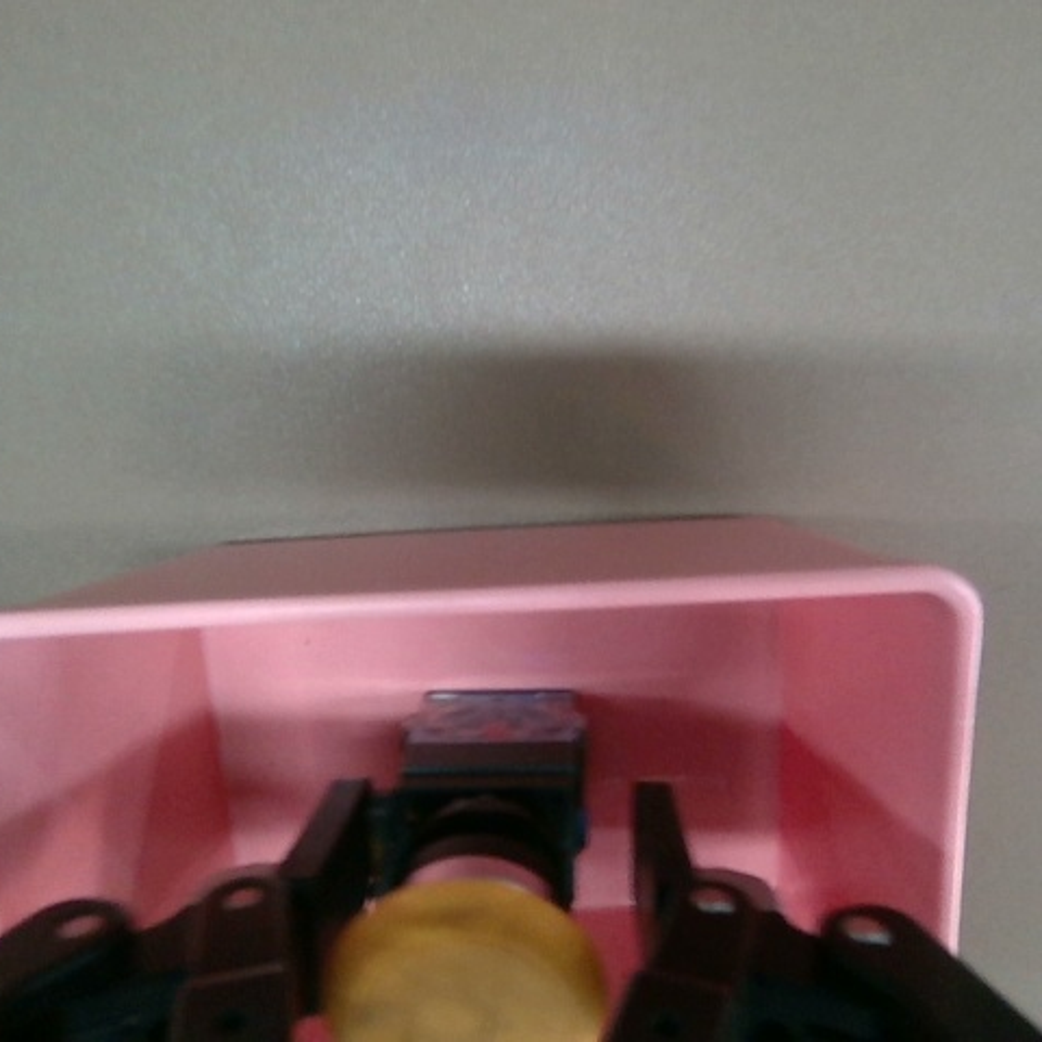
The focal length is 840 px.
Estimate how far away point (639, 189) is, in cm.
16.7
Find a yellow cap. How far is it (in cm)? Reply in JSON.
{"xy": [459, 960], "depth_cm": 10.6}
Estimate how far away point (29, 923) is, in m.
0.108
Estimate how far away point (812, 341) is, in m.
0.174
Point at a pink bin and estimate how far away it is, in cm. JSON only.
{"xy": [135, 736], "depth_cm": 15.4}
